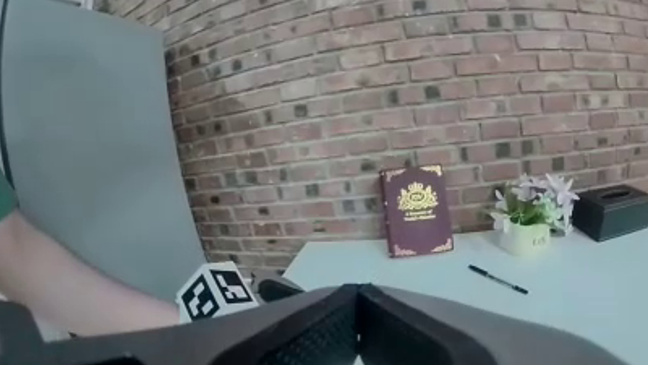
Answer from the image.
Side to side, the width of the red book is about 6 in.
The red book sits 23 in from the camera.
